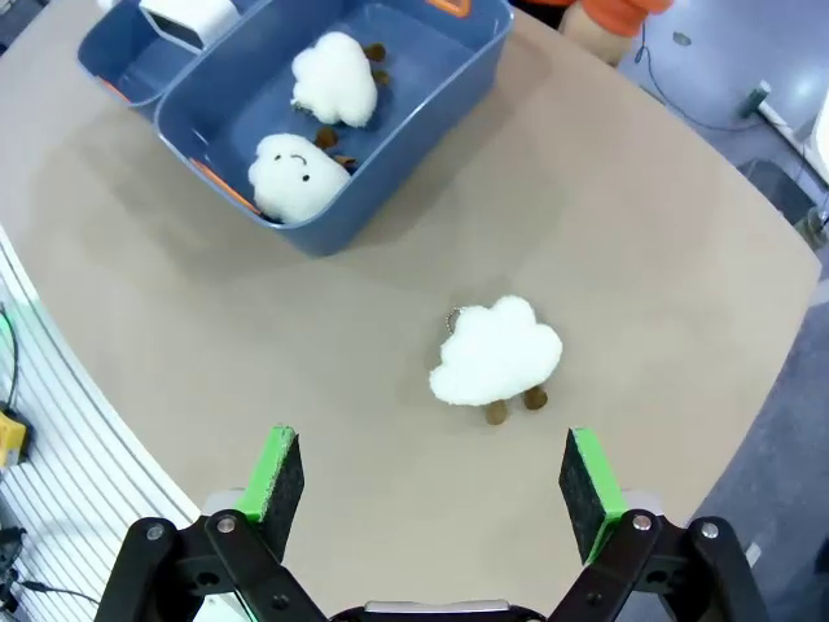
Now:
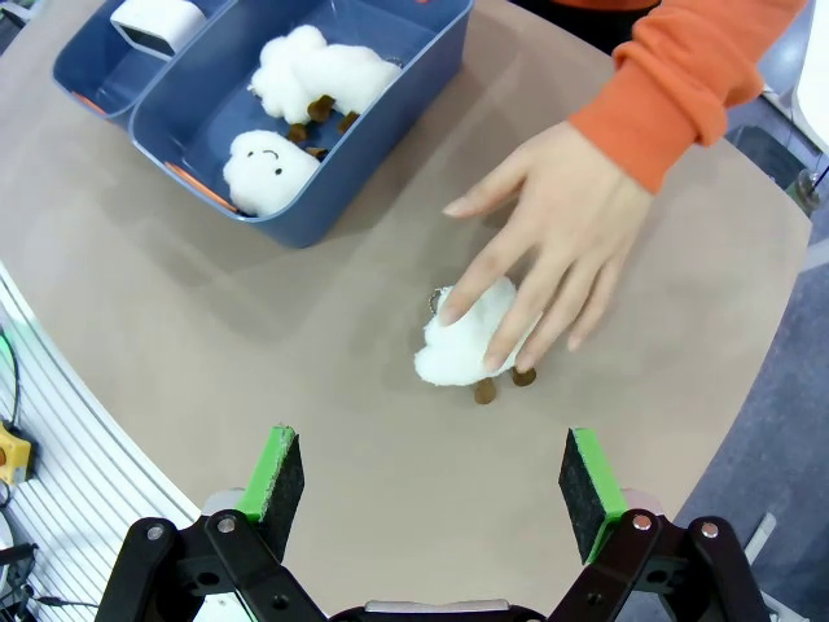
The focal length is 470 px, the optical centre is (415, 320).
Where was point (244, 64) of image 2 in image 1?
[274, 62]
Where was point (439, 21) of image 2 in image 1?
[475, 37]
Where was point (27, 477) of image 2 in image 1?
[20, 460]
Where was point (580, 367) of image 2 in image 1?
[591, 394]
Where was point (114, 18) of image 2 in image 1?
[143, 4]
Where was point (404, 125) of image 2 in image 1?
[434, 140]
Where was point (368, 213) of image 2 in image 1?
[392, 226]
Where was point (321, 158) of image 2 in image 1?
[351, 168]
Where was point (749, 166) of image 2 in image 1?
[766, 205]
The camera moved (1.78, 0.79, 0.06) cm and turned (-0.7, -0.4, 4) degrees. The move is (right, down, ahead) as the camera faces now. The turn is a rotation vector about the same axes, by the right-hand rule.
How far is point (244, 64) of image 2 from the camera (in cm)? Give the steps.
Same point in image 1: (274, 62)
Lens distortion: too large to triangulate
Depth ≈ 41.1 cm
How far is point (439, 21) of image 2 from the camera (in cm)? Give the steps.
Same point in image 1: (475, 37)
Lens distortion: too large to triangulate
Depth ≈ 39.1 cm
